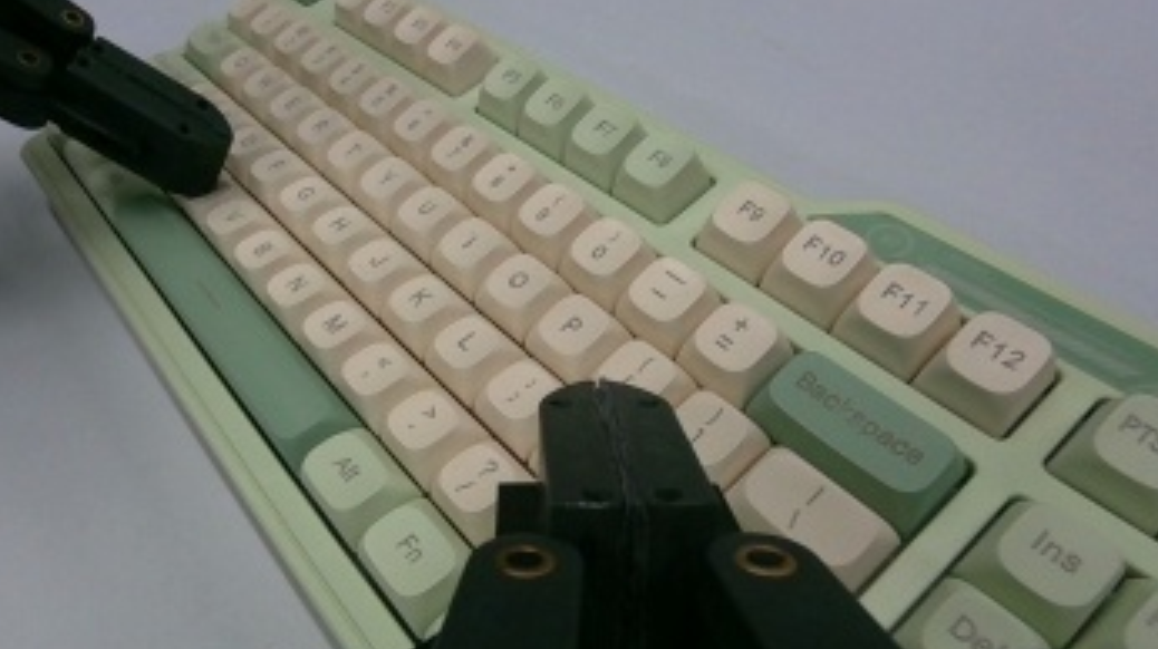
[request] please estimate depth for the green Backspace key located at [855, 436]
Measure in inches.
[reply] 5.1
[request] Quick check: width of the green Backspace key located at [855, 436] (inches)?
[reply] 0.7
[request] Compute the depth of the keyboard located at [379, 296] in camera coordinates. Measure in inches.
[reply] 6.9
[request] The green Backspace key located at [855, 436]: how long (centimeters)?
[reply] 3.5
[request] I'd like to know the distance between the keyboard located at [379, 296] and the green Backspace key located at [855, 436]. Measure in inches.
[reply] 4.3
